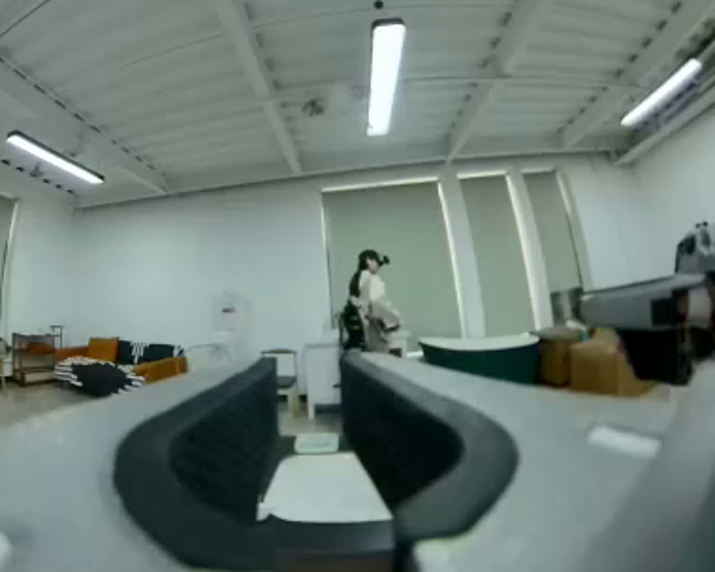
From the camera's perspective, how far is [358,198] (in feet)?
11.738

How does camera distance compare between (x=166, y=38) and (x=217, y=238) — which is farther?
(x=217, y=238)

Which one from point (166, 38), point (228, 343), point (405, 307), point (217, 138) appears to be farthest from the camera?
point (405, 307)

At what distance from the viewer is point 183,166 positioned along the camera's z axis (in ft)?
9.561

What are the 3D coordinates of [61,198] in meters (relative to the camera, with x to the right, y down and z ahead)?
(-4.464, -1.078, 2.761)

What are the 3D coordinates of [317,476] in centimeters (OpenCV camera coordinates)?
(-8.8, 51.4, 72.3)

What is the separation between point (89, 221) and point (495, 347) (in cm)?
570.8

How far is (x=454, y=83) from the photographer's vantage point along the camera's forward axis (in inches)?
86.80

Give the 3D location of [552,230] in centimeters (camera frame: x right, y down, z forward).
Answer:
(272.0, -63.5, 365.5)

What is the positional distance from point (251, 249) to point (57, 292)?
3246mm

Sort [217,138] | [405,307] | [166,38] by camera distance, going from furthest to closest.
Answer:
[405,307] → [217,138] → [166,38]

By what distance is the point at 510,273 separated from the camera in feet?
11.939

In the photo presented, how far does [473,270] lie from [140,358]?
4377 millimetres

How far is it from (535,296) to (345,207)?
8.965 feet

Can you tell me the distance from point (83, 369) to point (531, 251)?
581.1 cm

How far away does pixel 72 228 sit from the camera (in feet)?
10.117

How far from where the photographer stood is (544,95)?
2.454 meters

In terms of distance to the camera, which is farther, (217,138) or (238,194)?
(238,194)

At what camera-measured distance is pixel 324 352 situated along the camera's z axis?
9.228 ft

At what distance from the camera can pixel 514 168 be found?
362.7 cm

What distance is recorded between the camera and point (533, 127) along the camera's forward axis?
3.111 meters

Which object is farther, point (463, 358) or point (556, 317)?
point (556, 317)

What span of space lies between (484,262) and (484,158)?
1.422 meters
